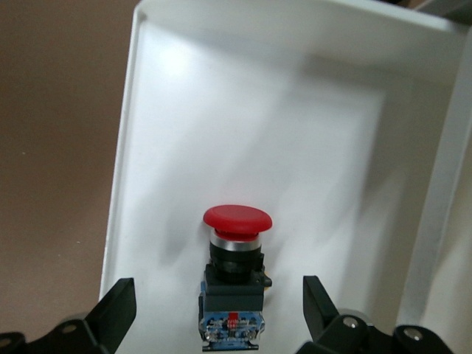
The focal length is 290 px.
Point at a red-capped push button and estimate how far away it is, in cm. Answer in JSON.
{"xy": [237, 223], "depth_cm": 14.8}
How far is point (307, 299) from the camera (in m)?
0.138
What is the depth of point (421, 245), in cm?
16.4
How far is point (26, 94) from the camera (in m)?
0.285
